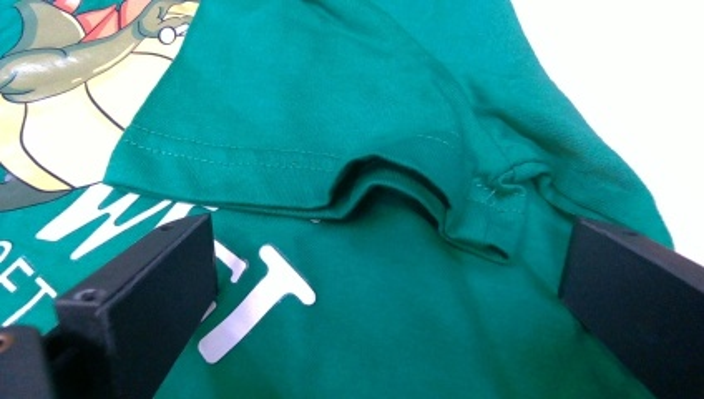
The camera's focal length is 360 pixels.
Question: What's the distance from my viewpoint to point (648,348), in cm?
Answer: Point (648,348) sits about 7.0cm away.

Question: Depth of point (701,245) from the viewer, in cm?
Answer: 13.1cm or so.

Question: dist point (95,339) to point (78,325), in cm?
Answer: They're about 0.3cm apart.

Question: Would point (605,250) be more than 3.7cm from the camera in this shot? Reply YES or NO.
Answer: YES

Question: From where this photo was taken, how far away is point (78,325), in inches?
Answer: Roughly 2.2in from the viewpoint.

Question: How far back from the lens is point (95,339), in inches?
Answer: 2.2in from the camera.

